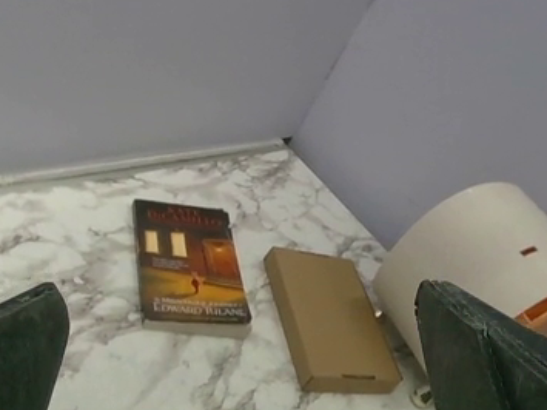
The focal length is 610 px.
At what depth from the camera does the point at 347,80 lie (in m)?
1.056

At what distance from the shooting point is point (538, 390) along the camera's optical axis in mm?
85

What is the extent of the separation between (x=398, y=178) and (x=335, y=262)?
0.246 meters

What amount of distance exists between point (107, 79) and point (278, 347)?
389 millimetres

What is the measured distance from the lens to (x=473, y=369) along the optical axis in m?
0.110

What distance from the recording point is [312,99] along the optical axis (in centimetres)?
109.7

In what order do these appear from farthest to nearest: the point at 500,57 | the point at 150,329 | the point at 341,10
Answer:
the point at 341,10
the point at 500,57
the point at 150,329

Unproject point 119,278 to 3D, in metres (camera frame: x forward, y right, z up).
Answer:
(0.697, -0.178, -0.085)

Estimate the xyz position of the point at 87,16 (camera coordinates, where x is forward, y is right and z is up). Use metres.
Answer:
(0.659, -0.203, 0.205)

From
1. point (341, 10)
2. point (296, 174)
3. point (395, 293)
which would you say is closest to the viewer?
point (395, 293)

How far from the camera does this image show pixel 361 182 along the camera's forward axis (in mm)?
1072

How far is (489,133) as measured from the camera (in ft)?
2.983

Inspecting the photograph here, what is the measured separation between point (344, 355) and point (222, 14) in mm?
462

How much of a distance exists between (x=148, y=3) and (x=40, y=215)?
10.92 inches

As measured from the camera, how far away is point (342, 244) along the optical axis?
0.955 meters

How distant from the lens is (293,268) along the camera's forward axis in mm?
803

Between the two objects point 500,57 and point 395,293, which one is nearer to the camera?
point 395,293

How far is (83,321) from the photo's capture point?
2.075 ft

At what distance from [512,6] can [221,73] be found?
16.66 inches

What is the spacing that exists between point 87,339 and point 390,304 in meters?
0.384

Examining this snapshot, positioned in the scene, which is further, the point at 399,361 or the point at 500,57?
the point at 500,57

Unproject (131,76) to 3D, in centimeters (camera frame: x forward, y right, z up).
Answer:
(76.6, -17.9, 16.2)

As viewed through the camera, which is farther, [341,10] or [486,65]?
[341,10]
